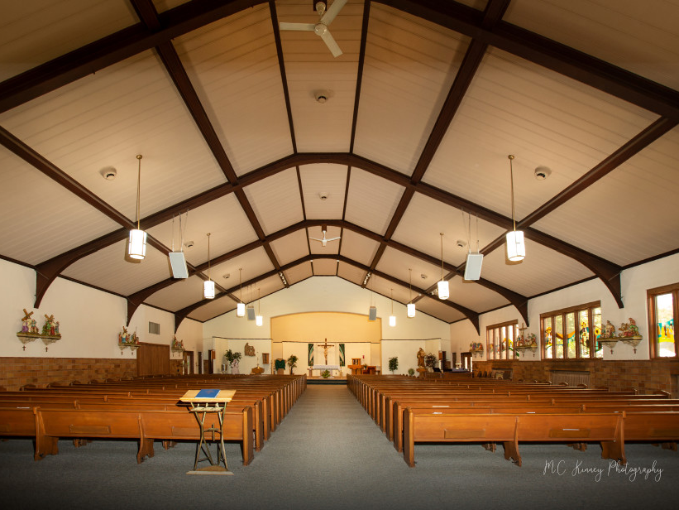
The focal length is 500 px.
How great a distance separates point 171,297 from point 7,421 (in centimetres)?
1254

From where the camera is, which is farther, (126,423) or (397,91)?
(397,91)

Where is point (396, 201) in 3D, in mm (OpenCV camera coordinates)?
(1442, -1351, 12606)

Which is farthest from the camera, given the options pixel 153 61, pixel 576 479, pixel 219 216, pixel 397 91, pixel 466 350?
pixel 466 350

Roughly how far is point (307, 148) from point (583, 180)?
549 cm

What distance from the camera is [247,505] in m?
4.15

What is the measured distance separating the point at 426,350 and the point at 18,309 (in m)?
19.0

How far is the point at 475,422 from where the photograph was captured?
18.6 feet

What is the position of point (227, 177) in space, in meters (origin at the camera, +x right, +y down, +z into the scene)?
(-2.45, -1.69, 10.78)

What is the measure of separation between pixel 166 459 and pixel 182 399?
1.44 metres

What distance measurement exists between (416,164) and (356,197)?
3.52m

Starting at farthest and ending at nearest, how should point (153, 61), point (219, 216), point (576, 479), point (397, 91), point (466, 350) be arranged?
point (466, 350)
point (219, 216)
point (397, 91)
point (153, 61)
point (576, 479)

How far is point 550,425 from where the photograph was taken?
5716 mm

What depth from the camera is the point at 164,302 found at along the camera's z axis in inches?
722

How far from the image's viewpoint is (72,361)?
1227cm

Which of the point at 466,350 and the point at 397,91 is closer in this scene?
the point at 397,91

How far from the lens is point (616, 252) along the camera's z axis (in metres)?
10.5

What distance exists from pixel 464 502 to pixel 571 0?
4.96m

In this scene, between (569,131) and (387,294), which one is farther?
(387,294)

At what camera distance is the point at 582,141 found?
7.25m

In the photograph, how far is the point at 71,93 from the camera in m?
6.28

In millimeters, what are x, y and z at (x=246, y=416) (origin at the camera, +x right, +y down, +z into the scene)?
(-1089, 1889, 5809)

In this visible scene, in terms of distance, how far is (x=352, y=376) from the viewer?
19.0m
